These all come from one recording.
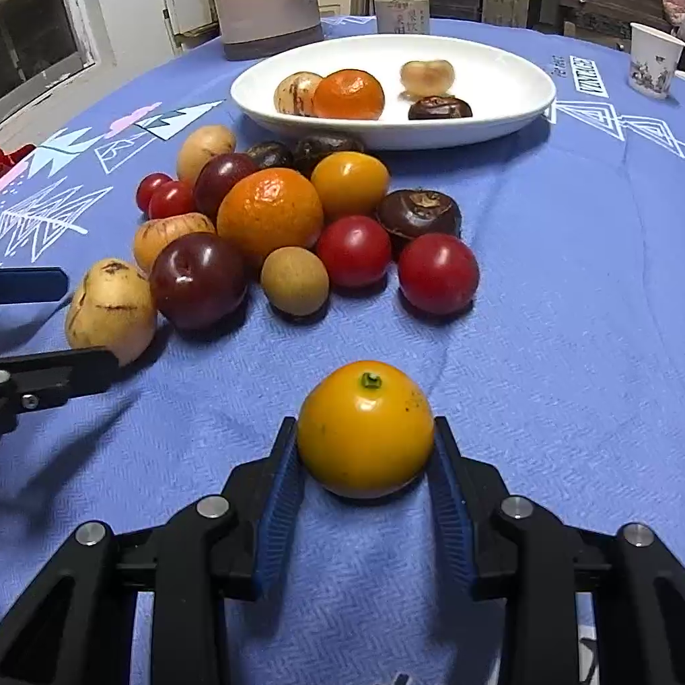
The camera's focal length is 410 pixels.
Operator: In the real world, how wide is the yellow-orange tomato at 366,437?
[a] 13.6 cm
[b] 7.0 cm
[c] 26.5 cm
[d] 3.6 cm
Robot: d
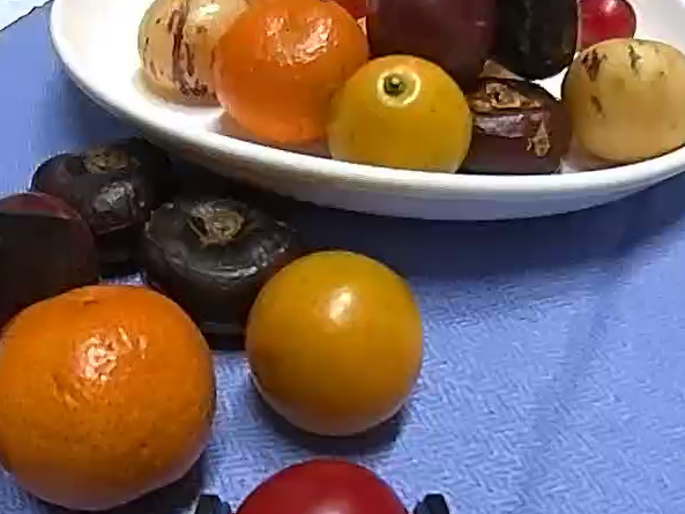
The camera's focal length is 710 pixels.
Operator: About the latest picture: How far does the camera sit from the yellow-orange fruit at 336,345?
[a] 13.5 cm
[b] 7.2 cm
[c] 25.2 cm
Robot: a
